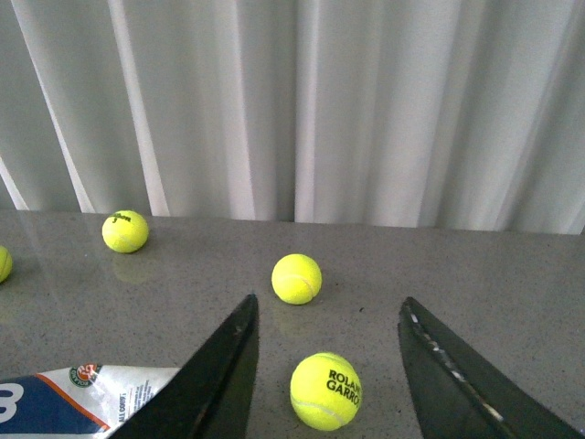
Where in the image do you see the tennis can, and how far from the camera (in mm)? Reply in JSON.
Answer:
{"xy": [82, 400], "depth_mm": 305}

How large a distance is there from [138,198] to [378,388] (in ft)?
1.872

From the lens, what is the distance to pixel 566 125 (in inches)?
23.38

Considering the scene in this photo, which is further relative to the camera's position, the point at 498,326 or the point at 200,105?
the point at 200,105

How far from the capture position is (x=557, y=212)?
0.669 m

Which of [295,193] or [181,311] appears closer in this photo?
[181,311]

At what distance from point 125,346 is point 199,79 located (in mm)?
414

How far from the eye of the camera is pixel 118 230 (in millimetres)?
559

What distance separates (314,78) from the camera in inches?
21.50

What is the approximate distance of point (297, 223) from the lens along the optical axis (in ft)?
2.255

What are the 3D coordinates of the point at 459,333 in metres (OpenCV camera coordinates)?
(0.211, 0.138, 0.458)

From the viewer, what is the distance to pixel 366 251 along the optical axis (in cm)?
61.2

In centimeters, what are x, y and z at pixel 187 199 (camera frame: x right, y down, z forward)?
(-20.3, -4.7, 70.5)

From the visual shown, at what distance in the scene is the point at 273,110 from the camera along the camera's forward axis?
1.968ft

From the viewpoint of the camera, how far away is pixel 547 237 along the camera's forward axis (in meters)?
0.657

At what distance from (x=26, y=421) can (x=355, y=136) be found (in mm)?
553

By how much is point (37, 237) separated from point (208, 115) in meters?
0.373

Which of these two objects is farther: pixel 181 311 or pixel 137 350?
pixel 181 311
